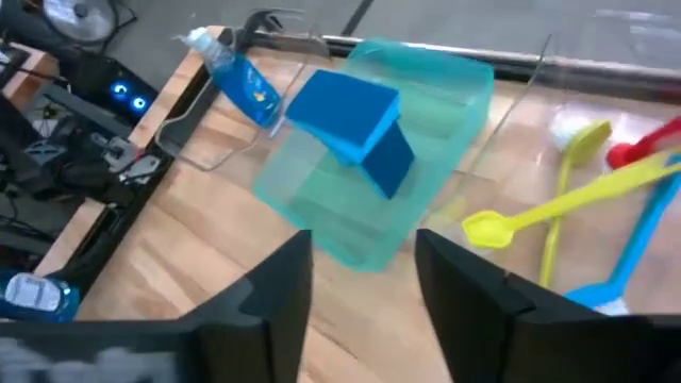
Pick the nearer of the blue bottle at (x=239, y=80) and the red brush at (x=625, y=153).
The red brush.
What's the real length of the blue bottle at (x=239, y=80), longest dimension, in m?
About 0.171 m.
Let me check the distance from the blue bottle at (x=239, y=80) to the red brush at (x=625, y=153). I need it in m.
About 0.455 m.
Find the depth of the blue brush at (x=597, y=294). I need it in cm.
About 27.4 cm.
